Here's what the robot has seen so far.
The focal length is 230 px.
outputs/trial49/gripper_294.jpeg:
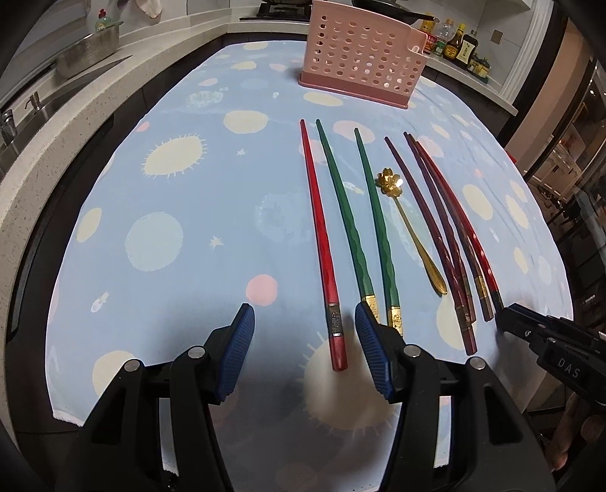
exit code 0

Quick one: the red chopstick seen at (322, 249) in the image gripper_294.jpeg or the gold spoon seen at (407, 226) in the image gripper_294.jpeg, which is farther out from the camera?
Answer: the gold spoon
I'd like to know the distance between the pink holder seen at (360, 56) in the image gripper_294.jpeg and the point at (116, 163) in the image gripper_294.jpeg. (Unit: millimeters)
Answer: ~334 mm
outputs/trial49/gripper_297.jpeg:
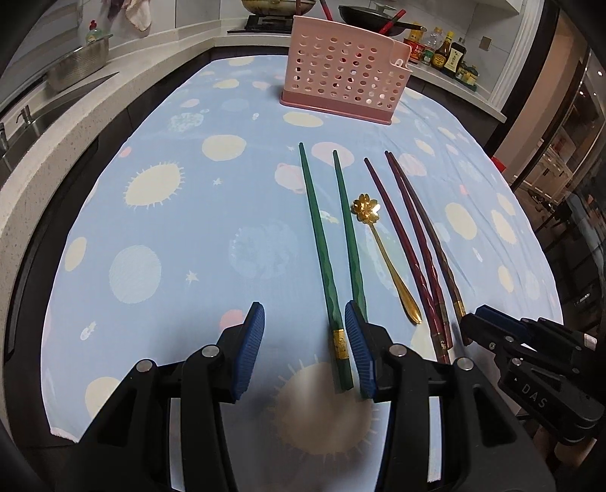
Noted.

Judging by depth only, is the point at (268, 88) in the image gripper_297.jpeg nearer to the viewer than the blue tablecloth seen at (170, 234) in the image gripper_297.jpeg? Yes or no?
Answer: no
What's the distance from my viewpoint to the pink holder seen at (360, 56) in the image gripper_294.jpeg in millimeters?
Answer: ~240 mm
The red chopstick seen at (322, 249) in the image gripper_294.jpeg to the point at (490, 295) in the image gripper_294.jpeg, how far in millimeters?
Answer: ~160 mm
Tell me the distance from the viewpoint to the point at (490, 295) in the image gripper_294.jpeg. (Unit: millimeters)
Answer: ~155 mm
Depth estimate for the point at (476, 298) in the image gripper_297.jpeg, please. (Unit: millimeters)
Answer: ~173 mm
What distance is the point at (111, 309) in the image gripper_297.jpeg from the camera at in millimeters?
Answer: ~120 mm
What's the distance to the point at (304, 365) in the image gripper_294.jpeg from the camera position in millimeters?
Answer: ~116 mm
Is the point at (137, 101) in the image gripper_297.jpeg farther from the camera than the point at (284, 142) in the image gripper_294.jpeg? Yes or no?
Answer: yes
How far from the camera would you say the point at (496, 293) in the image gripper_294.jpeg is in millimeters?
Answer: ~154 mm
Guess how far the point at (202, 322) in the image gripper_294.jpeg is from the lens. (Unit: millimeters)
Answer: ~120 mm
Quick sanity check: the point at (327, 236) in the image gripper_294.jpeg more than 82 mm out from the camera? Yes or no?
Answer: yes
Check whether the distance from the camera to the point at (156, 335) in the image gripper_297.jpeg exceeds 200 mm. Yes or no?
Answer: no
